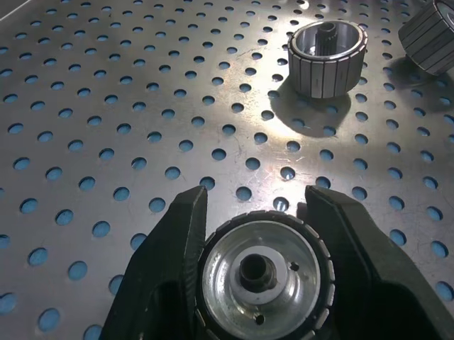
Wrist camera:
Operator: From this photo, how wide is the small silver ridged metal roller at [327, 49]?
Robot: The span of the small silver ridged metal roller at [327, 49] from edge to edge is 1.3 in.
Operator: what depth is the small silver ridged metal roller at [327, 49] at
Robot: Measured from the camera, the small silver ridged metal roller at [327, 49] is 5.4 in away.
